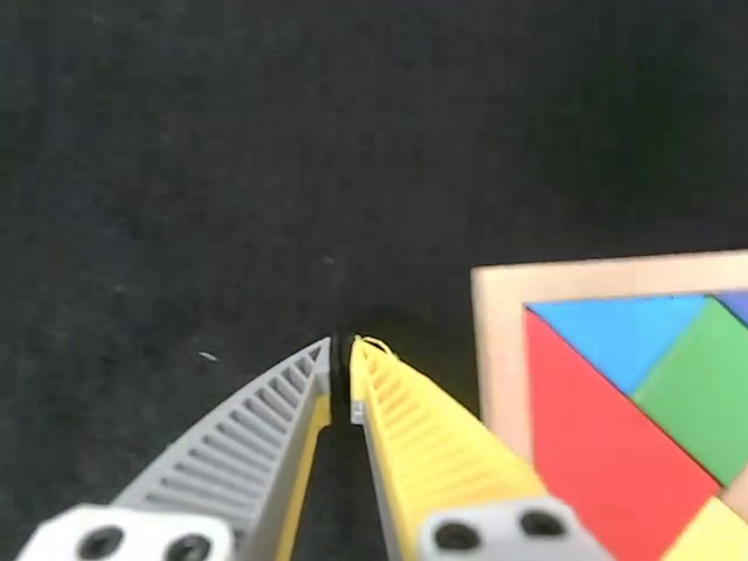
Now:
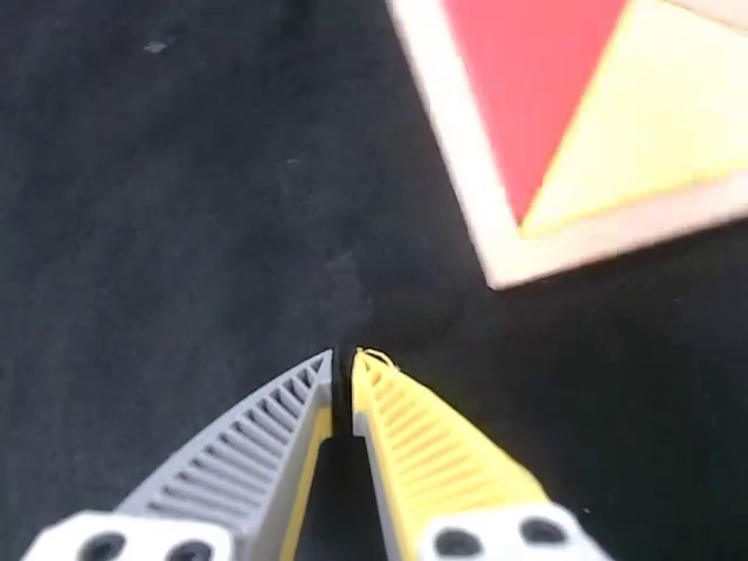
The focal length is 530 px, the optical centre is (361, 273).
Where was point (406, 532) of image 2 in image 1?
on the gripper
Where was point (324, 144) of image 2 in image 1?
[354, 522]
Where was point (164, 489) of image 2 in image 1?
on the gripper
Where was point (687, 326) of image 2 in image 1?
out of view
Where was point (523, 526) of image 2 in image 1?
on the gripper
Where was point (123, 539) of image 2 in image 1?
on the gripper
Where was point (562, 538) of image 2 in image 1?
on the gripper
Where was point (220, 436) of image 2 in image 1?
on the gripper
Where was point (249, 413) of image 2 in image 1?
on the gripper
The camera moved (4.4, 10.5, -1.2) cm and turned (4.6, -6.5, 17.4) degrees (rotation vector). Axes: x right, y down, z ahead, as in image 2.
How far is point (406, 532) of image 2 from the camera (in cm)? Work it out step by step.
Match in image 1: it moves with the camera, so can't triangulate
Estimated depth ≈ 7.7 cm
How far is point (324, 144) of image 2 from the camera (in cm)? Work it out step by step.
Match in image 1: (354, 522)
Lens distortion: small
Without the rotation = (354, 522) rotated by (-4.6, 6.5, -17.4) degrees = (500, 560)
Parallax in y = 560 − 144 = 416 px
Pixels from centre = 560 − 273 = 287 px
Depth = (focal length × move down − pixels from centre × move ahead) / parallax = (530 × 10.5 − 287 × (-1.2)) / 416 = (5565 − (-344.4)) / 416 = 5909.4 / 416 = 14.2 cm
